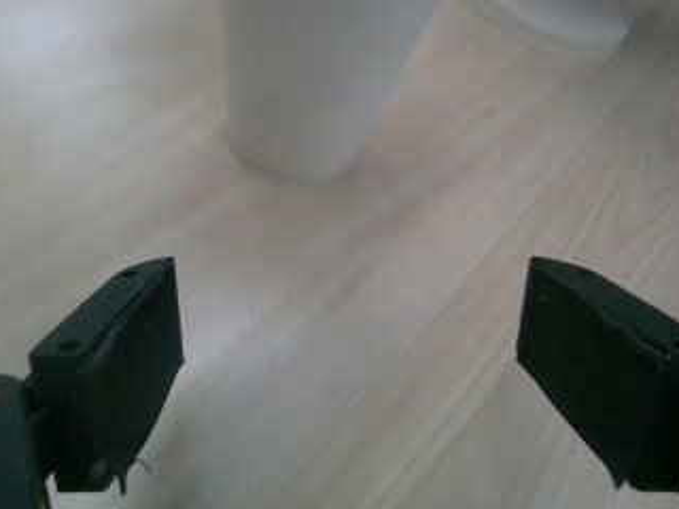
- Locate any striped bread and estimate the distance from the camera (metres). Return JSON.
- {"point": null, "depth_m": null}
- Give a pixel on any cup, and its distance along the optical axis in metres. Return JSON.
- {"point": [317, 81], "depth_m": 0.14}
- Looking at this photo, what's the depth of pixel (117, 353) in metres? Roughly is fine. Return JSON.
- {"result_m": 0.06}
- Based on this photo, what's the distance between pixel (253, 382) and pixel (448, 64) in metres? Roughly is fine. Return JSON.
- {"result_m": 0.19}
